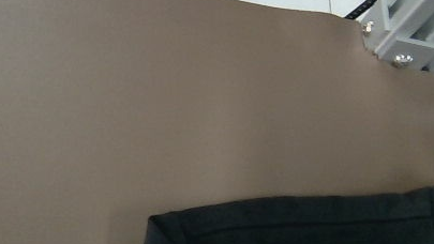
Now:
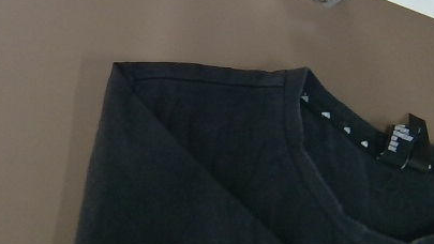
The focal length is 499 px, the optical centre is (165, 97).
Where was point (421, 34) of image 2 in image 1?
out of view
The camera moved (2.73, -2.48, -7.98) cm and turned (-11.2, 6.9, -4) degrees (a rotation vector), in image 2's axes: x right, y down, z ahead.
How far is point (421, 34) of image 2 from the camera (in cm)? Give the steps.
In image 1: out of view, so can't triangulate
Depth by eye ≈ 43.6 cm
